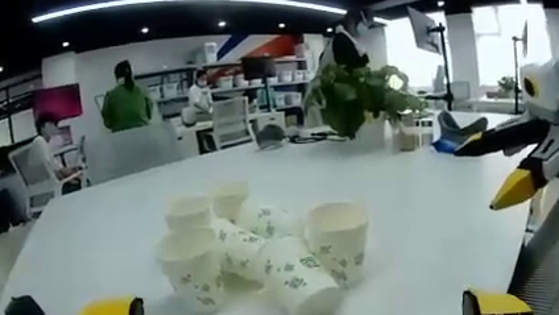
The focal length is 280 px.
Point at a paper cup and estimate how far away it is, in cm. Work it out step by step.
Position in the image: (338, 227)
Edges: (309, 245), (364, 245)
Apparent span = 364 − 309 = 55 px
True span ≈ 5.7 cm
Depth = focal length × true span / apparent span = 280 × 5.7 / 55 = 29.0 cm
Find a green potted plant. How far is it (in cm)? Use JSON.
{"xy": [352, 96], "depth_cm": 82.6}
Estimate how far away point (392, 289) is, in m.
0.280
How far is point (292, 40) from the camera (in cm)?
661.6
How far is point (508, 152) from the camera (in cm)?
30.2
